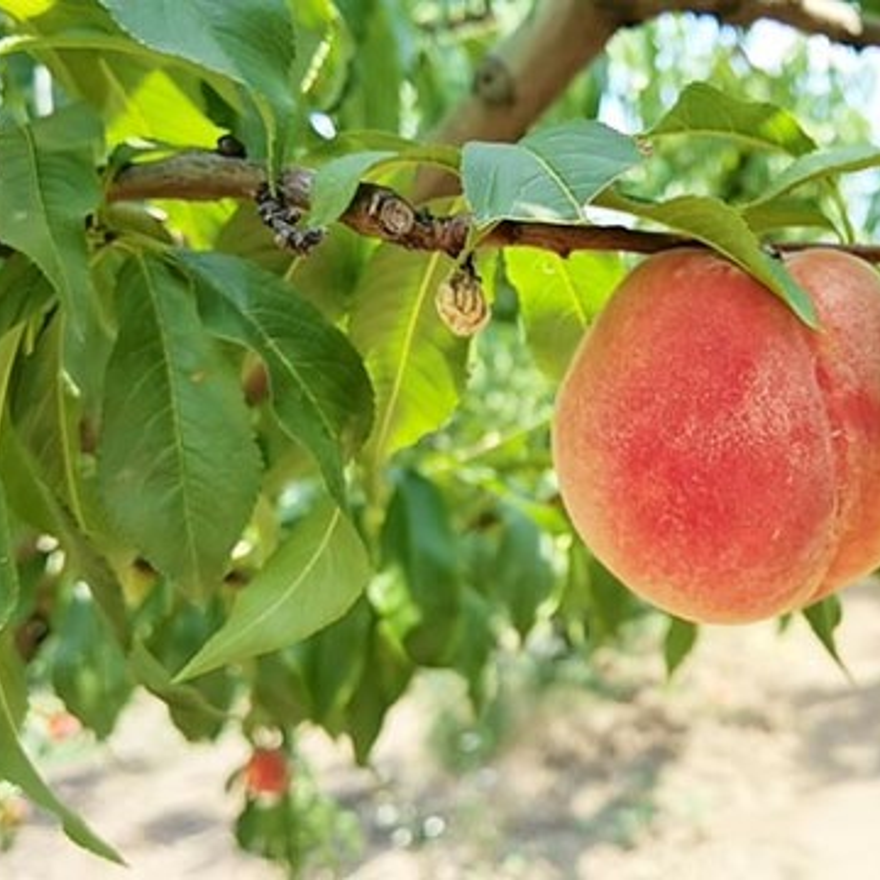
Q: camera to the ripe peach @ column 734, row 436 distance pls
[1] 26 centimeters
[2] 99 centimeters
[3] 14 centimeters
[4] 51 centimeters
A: 4
